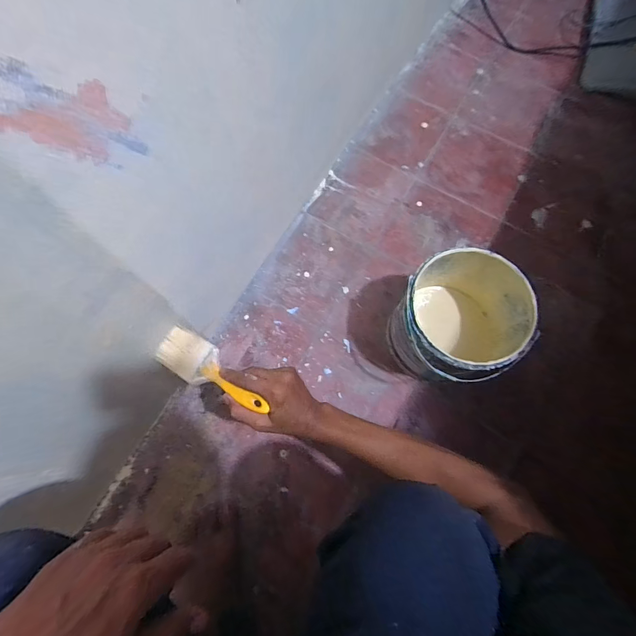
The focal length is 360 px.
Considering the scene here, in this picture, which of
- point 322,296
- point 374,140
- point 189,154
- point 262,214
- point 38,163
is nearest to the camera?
point 38,163

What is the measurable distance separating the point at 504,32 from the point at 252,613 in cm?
132.4

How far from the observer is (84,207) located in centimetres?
29.7

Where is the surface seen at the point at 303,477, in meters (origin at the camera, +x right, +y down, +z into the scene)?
(-0.025, 0.273, 0.620)

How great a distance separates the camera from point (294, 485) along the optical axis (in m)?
0.617

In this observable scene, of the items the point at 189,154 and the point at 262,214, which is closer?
the point at 189,154

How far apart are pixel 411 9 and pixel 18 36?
2.692 feet

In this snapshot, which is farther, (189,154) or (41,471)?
(41,471)

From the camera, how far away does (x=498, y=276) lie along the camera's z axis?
57.0cm

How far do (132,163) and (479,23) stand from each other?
0.974m

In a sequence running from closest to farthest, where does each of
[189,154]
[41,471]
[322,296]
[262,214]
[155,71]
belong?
[155,71] < [189,154] < [41,471] < [262,214] < [322,296]

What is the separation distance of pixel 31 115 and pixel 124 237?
130 mm

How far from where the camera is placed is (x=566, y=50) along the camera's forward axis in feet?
2.813

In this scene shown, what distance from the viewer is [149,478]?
612 millimetres

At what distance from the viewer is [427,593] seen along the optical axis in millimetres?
267

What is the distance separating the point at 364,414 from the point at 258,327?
25.1cm

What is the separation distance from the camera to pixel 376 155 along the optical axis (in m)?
0.792

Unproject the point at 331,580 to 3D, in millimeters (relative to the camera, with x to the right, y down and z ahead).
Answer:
(11, 213, 294)

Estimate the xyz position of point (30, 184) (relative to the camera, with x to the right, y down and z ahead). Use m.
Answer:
(-0.200, -0.093, 0.252)

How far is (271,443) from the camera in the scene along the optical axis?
62.8 centimetres

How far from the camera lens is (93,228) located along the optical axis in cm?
31.5

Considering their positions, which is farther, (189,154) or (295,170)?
(295,170)

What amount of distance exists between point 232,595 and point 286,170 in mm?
694
